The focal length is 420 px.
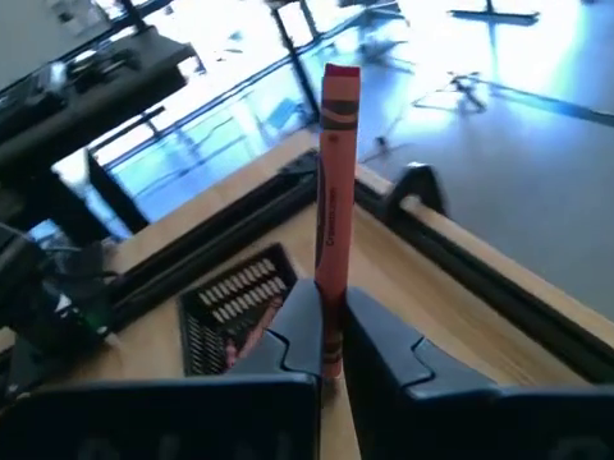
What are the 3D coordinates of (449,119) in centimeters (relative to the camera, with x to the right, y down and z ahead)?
(73.4, -57.2, 215.2)

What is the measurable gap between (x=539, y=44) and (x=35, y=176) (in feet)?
8.534

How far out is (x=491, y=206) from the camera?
1.600 metres

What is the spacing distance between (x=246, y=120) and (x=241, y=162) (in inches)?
23.83

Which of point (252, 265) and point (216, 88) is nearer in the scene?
point (252, 265)

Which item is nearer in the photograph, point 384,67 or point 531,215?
point 531,215

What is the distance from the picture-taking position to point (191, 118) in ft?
11.356

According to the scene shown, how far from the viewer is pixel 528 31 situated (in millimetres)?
2507

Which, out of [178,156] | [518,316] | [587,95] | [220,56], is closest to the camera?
[518,316]

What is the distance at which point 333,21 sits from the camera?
3.489 meters

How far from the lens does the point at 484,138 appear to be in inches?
75.86

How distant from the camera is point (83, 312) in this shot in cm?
45.9

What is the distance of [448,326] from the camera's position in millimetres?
325

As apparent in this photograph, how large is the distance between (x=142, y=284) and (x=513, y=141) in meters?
1.784

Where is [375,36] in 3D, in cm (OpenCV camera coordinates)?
(53.9, -153.7, 329.2)

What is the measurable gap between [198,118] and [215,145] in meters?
0.675

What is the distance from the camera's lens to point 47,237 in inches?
31.23

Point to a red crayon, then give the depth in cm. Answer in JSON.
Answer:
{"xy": [330, 203], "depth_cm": 9.3}
